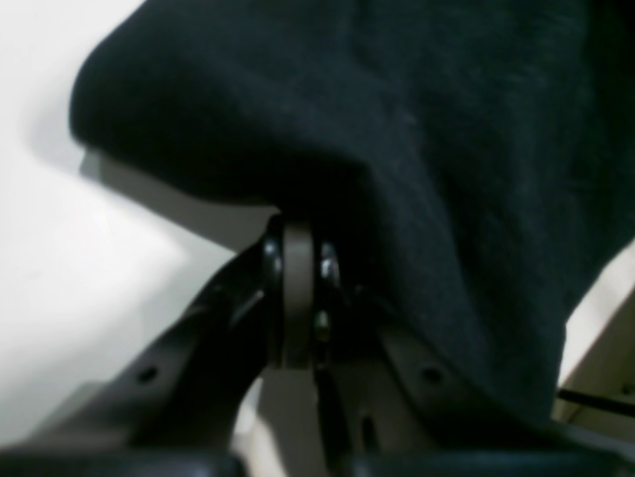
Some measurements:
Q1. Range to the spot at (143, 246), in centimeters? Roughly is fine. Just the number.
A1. 10

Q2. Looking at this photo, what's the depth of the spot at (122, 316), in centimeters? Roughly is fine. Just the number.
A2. 10

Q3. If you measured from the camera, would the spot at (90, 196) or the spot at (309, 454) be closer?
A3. spot at (90, 196)

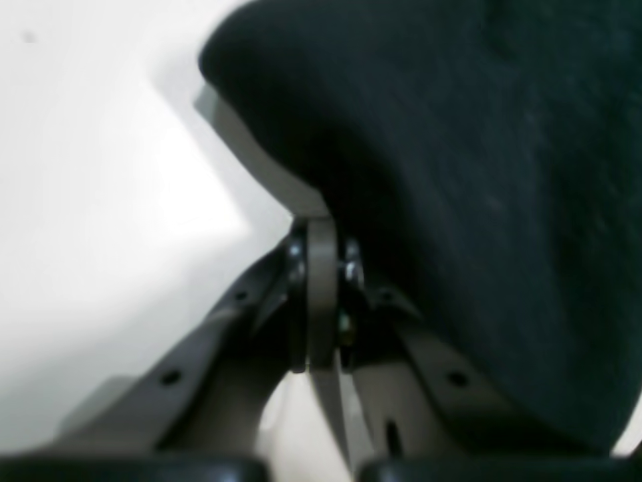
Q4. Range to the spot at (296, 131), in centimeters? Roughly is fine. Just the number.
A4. 11

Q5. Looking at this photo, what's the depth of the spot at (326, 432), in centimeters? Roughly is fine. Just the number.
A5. 12

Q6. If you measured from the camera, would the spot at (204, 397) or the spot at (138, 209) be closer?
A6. spot at (204, 397)

